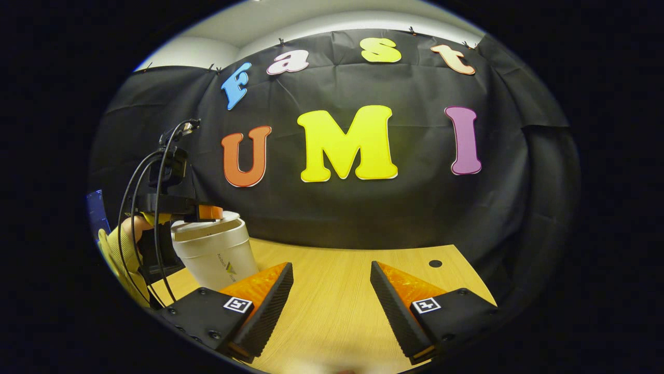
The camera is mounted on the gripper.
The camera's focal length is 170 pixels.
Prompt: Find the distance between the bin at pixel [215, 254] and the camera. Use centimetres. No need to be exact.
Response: I'd estimate 29 centimetres.

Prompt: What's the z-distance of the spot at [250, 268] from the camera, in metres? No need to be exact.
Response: Estimated at 0.35 metres.

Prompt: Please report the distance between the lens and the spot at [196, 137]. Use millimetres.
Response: About 747 millimetres from the camera.

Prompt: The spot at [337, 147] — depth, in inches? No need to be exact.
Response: Roughly 22 inches from the viewpoint.

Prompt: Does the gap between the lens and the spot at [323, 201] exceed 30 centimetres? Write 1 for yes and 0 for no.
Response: 1

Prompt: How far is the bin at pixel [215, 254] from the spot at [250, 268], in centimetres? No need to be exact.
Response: They're about 11 centimetres apart.

